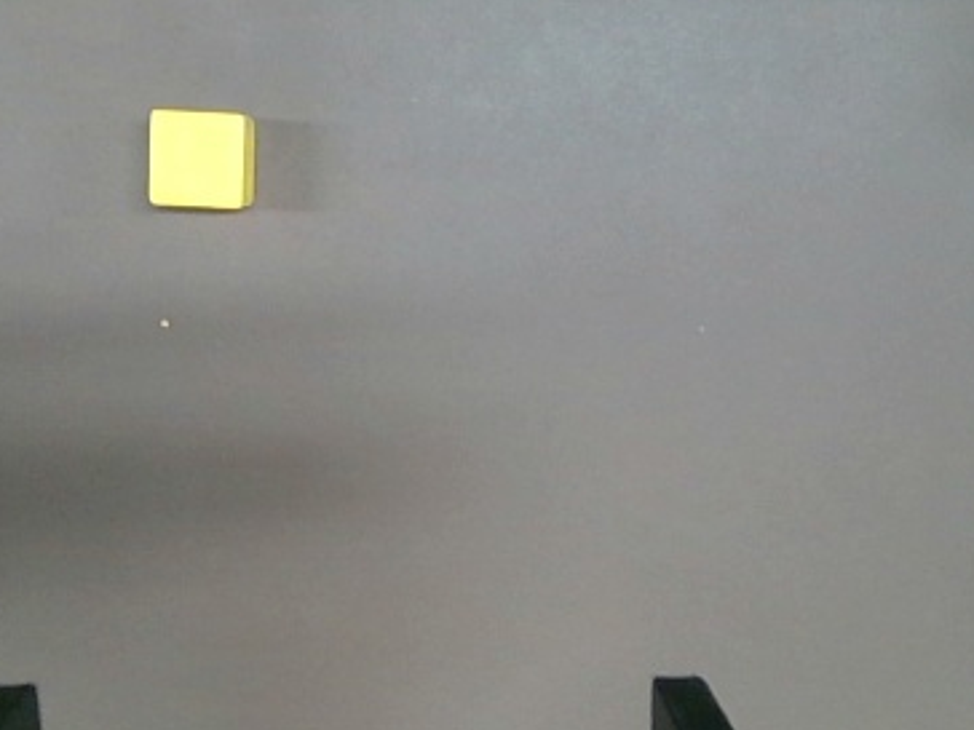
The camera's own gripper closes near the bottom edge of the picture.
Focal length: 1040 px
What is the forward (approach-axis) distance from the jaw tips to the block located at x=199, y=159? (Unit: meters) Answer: 0.39 meters
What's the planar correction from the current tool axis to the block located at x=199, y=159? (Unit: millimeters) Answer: Left by 99 millimeters, then up by 101 millimeters
